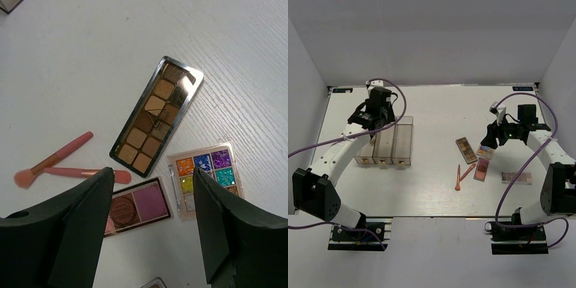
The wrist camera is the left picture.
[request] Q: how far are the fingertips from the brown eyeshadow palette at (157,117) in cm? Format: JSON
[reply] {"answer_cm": 12.3}
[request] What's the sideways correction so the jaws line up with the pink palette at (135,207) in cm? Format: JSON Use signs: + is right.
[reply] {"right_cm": -2.4}
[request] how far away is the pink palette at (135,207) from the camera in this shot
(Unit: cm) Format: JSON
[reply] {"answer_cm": 26.2}
